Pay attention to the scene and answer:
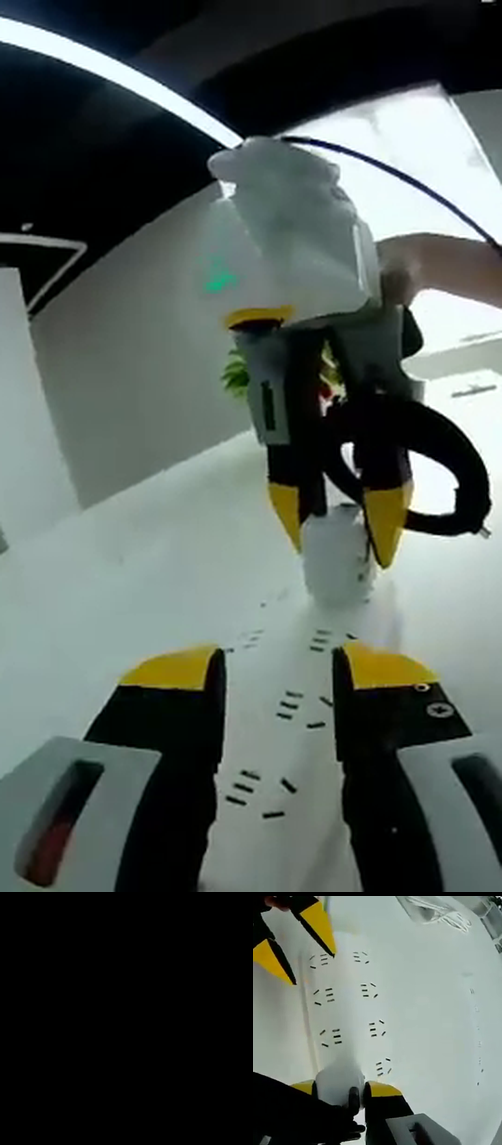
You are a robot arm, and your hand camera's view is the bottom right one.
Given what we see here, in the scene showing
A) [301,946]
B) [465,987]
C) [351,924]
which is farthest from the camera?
[465,987]

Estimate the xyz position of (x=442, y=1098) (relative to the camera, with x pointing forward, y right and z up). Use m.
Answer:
(0.224, 0.129, -0.139)

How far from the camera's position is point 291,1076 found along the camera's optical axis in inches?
5.69

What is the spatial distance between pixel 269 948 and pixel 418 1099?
0.273 meters

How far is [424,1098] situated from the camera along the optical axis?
211 millimetres

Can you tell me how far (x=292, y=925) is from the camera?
16.7cm

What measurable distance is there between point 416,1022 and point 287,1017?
0.182 m

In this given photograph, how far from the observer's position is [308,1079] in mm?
153

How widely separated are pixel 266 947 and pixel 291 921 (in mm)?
145

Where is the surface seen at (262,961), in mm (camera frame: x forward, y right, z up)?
(83, -89, 50)

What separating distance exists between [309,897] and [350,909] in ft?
0.559

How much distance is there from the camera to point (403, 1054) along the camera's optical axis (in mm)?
203

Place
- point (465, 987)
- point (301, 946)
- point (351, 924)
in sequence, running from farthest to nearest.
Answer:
1. point (465, 987)
2. point (351, 924)
3. point (301, 946)

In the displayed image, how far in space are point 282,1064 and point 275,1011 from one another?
0.067 metres

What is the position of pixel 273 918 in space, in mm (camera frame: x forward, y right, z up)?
(154, -163, 179)

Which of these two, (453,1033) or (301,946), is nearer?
(301,946)

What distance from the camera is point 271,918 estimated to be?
15.2 cm

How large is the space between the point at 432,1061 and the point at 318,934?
0.231m

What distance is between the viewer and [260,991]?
139 mm

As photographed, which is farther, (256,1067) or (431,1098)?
(431,1098)

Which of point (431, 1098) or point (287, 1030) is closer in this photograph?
point (287, 1030)

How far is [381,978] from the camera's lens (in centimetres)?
20.3

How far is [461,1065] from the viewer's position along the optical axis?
248 mm
